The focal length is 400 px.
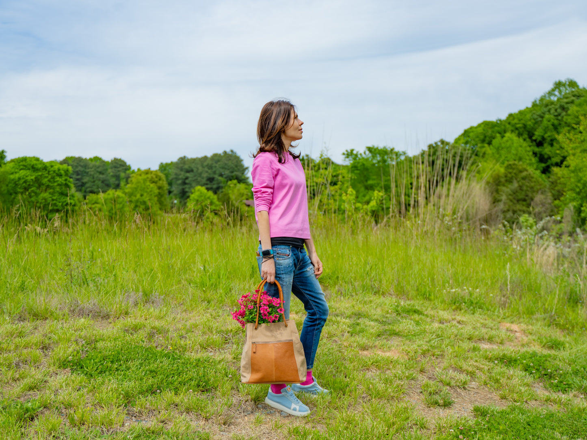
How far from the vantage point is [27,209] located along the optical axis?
610cm

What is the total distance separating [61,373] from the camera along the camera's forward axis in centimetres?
262

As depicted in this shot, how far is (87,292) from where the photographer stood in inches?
155

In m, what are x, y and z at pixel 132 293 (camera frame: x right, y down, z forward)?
(-1.62, 0.74, 4.02)

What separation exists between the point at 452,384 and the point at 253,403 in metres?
1.50

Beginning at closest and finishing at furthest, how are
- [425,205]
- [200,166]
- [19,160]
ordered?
[425,205]
[19,160]
[200,166]

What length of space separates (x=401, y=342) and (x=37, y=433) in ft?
9.27

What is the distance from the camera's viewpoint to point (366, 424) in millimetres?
2277

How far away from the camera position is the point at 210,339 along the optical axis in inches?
130

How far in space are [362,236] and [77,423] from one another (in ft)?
15.7

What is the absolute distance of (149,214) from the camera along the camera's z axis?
6.23 metres

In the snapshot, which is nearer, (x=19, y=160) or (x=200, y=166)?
(x=19, y=160)

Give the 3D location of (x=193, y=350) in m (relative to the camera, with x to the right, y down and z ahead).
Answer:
(-0.78, 1.02, 3.14)

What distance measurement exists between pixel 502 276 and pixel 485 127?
130 ft

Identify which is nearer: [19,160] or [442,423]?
[442,423]

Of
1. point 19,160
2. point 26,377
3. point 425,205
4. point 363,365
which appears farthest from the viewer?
point 19,160

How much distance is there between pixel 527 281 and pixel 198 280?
4.29m

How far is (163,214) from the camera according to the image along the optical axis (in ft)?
20.6

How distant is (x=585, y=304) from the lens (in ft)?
16.1

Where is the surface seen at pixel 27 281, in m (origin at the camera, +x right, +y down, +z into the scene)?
(-2.69, 0.62, 4.05)

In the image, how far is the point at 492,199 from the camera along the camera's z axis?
14992 millimetres

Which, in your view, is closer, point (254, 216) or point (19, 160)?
point (254, 216)

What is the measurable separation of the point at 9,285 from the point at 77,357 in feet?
5.62
